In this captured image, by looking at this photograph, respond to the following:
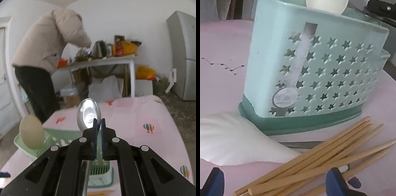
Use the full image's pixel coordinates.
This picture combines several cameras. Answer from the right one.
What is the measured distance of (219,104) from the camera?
0.250 meters

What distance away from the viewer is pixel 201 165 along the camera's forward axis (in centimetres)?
17.3

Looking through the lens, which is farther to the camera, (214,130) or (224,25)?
(224,25)

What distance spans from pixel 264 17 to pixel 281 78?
0.056 metres

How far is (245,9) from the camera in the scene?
1532mm

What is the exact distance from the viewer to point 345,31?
0.188 meters

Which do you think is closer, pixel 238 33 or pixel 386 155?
pixel 386 155

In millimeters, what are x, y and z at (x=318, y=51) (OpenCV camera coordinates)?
(19, -41, 189)

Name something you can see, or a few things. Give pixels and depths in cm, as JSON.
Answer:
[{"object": "green basket", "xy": [314, 67], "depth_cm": 20.0}, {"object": "chopsticks", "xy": [308, 165], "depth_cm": 19.3}]

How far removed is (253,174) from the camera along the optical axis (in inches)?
7.24

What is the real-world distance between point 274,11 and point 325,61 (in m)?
0.067

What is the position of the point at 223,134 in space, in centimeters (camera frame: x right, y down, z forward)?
(-6.8, 3.3, 18.9)

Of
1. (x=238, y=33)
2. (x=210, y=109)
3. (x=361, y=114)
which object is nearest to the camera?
(x=210, y=109)

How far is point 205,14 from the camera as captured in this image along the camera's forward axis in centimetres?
120.7

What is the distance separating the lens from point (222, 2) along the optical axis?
1270 millimetres

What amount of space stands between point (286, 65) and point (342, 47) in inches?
2.18

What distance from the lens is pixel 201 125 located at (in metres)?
0.195
